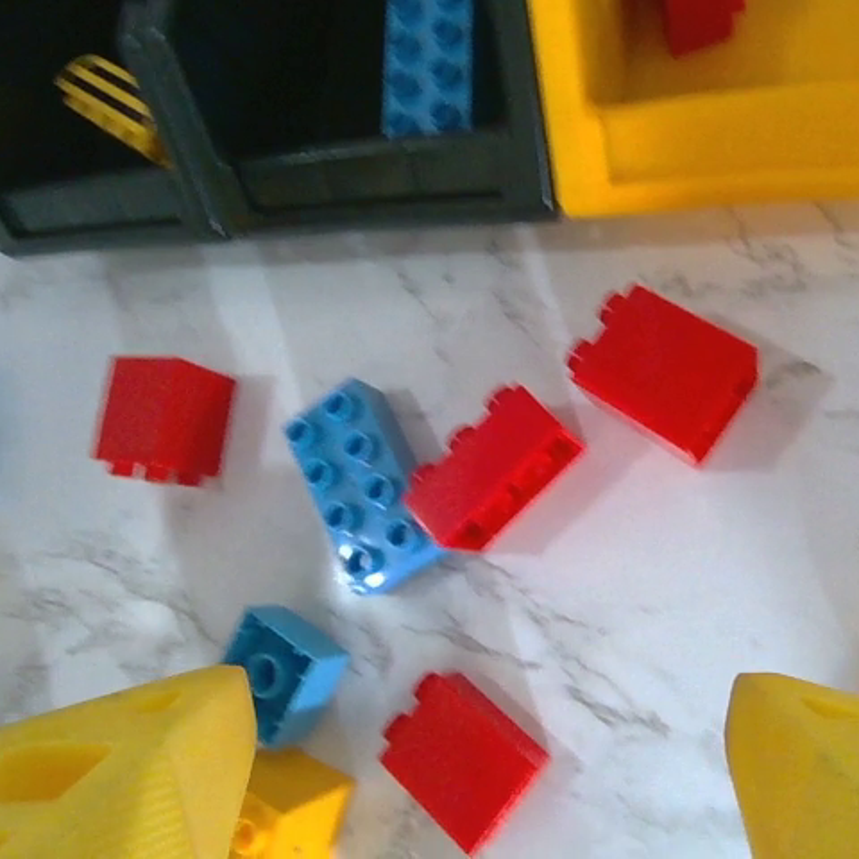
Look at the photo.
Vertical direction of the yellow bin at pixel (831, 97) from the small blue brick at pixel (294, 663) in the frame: up
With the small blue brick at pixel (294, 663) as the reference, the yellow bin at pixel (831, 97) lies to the right in the picture.
